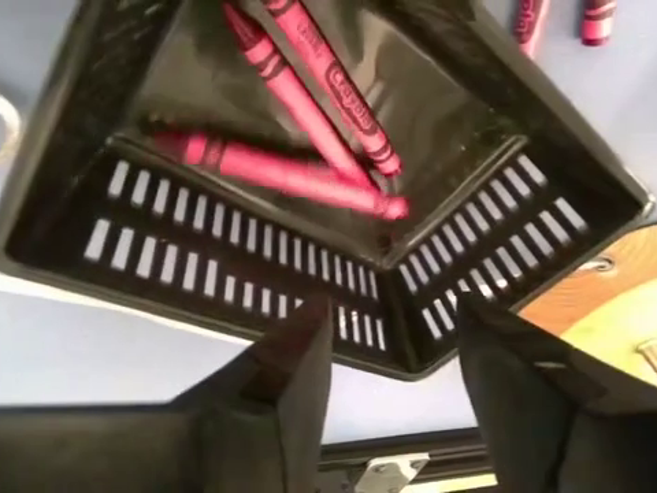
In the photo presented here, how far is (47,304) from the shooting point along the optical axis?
7.55 inches

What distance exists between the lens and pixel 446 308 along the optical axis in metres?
0.180

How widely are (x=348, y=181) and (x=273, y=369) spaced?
0.103m

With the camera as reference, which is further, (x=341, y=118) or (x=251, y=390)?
(x=341, y=118)

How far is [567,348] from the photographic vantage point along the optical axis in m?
0.073

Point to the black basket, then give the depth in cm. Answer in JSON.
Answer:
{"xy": [256, 260], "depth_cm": 16.2}

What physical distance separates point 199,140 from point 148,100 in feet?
0.063

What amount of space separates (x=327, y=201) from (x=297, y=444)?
106 millimetres

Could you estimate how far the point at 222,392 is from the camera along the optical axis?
62mm

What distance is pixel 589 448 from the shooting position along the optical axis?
55 mm

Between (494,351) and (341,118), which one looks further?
(341,118)

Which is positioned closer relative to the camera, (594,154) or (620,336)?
(594,154)

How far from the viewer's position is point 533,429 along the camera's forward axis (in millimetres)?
69

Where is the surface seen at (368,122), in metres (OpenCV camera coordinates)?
(0.013, -0.041, 0.146)

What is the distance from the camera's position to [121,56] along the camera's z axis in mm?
106

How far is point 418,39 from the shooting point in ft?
0.450

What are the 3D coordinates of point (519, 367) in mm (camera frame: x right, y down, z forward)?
(32, 20, 72)

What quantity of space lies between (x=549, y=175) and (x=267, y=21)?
109 mm
